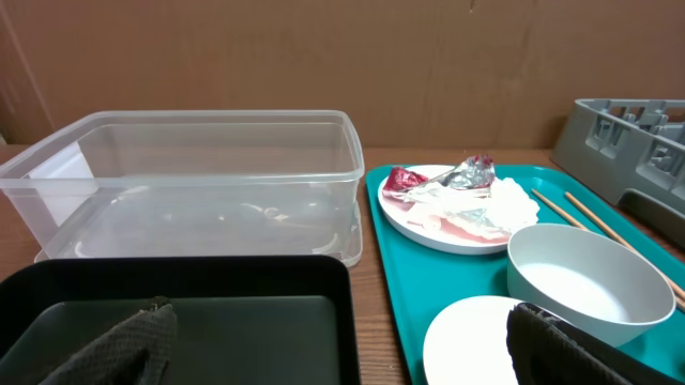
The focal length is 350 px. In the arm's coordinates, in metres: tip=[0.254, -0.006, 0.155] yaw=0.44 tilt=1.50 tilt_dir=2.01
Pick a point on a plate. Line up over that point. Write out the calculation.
Plate: at (425, 231)
Going straight down, the gripper lands: below the picture
Offset right in the picture ≈ 0.093 m
Offset up in the picture ≈ 0.235 m
Picture right, in the arm's axes = (cos(yaw), sin(yaw)) = (cos(0.44), sin(0.44)) = (0.905, 0.426)
Picture up, in the arm's axes = (-sin(yaw), cos(yaw)) = (-0.426, 0.905)
Move = offset right × picture right + offset up × picture up = 0.093 × (0.905, 0.426) + 0.235 × (-0.426, 0.905) = (-0.016, 0.252) m
Goal = tip + move = (0.254, -0.006) + (-0.016, 0.252) = (0.238, 0.246) m
Length of the move = √((-0.016)² + 0.252²) = 0.253 m
Lined up before moving (within 0.02 m)? 0.253 ≥ 0.02, so no
